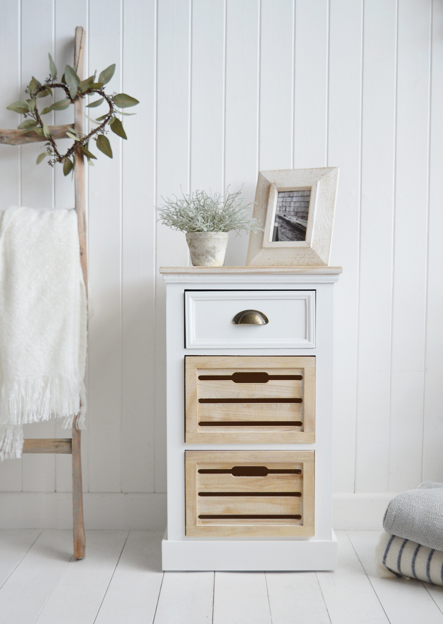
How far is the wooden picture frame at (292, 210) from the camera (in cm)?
146.3
